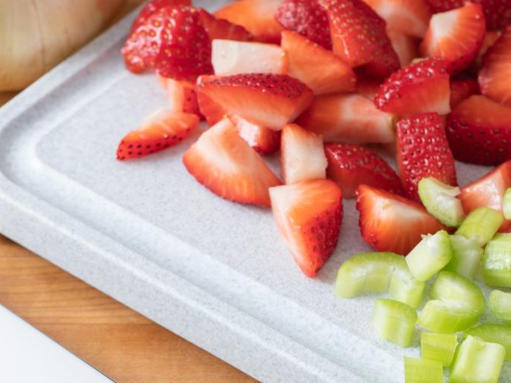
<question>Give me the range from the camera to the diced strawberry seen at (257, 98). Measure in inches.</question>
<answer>I'd estimate 20.3 in.</answer>
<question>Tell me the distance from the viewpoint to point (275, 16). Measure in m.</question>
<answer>About 0.557 m.</answer>
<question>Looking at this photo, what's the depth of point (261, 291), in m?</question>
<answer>It's roughly 0.505 m from the lens.</answer>
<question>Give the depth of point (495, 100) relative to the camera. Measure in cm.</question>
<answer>Somewhere near 53.9 cm.</answer>
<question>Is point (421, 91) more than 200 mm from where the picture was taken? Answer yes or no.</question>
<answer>yes</answer>
